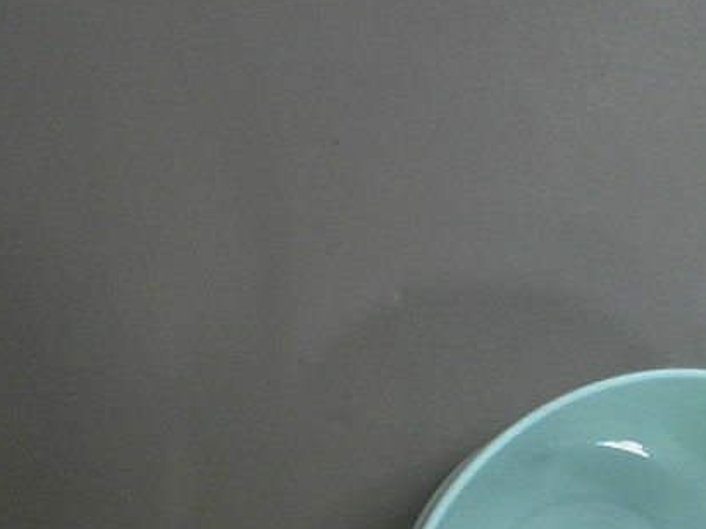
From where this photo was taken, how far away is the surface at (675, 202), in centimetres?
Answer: 21.5 cm.
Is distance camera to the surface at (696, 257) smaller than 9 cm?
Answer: No.
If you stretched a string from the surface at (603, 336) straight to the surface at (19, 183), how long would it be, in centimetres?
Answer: 14.9 cm.
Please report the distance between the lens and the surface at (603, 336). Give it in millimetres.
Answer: 206 mm.
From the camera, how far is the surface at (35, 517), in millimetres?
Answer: 179 mm.
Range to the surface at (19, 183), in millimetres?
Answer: 190 mm.
